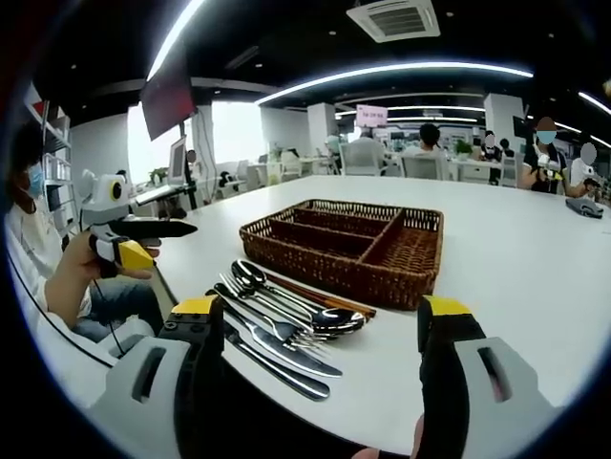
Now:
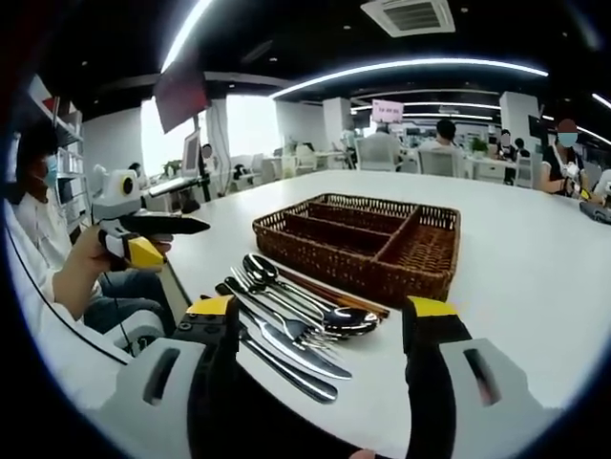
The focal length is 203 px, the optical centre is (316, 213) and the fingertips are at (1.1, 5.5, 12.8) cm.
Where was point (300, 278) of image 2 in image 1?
[287, 282]
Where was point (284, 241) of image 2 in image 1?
[270, 247]
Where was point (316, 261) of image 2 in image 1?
[302, 265]
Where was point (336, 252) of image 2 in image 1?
[321, 256]
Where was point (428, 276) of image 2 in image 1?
[411, 276]
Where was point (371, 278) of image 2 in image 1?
[357, 280]
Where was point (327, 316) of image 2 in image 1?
[315, 317]
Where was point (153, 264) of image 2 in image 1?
[143, 268]
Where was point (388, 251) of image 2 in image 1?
[371, 254]
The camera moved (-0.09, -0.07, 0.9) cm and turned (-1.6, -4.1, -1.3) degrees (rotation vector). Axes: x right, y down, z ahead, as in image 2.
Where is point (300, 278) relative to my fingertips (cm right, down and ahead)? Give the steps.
Same point in image 1: (287, 282)
Lens distortion: small
Corrected for the turn = (287, 282) rotated by (1.6, 4.1, 1.3) degrees = (300, 275)
Shift in y = 275 - 278 = -3 px, too small to triangulate
Estimated depth ≈ 28.1 cm
Right of the camera ≈ -2.4 cm
Down from the camera ≈ 9.4 cm
Offset = (right, down, depth) - fingertips = (-2.4, 9.4, 28.1) - (1.1, 5.5, 12.8) = (-3.5, 3.9, 15.3) cm
Would the fingertips close on that exact spot? no
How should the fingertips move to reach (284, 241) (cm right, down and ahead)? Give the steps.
Same point in image 1: (270, 247)
Lens distortion: small
Corrected for the turn = (270, 247) rotated by (1.6, 4.1, 1.3) degrees = (285, 240)
Shift in x = 285 - 284 = 1 px, too small to triangulate
Estimated depth ≈ 32.0 cm
Right of the camera ≈ -5.3 cm
Down from the camera ≈ 4.4 cm
Offset = (right, down, depth) - fingertips = (-5.3, 4.4, 32.0) - (1.1, 5.5, 12.8) = (-6.4, -1.1, 19.2) cm
Would the fingertips close on that exact spot? no
